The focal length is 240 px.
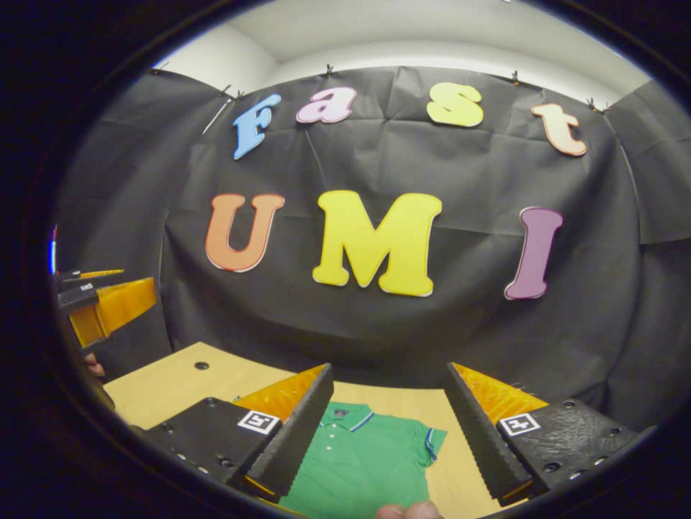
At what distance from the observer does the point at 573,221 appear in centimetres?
44.3

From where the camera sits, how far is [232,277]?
721 millimetres

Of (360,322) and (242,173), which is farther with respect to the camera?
(242,173)

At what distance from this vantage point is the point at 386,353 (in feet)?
1.98

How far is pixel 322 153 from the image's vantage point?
2.242 ft

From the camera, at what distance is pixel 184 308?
2.544ft

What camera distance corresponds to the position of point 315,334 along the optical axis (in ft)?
2.12

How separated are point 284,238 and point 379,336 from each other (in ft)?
1.37

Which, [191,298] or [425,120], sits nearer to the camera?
[425,120]

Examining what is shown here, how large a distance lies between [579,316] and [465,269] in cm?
43.2

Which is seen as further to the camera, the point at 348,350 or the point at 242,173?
the point at 242,173

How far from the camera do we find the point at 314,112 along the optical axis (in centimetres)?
71.8

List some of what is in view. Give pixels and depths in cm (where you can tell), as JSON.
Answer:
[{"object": "shirt", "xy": [362, 462]}, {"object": "tabletop", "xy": [201, 365], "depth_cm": 58.4}]

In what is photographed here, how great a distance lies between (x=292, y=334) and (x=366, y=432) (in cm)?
39.0

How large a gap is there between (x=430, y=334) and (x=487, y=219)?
38.4 cm

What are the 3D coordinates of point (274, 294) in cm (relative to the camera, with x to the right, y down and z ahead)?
(-21.5, 11.2, 68.4)

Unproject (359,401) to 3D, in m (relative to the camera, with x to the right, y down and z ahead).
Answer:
(0.021, 0.414, 0.510)

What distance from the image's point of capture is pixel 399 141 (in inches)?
24.44
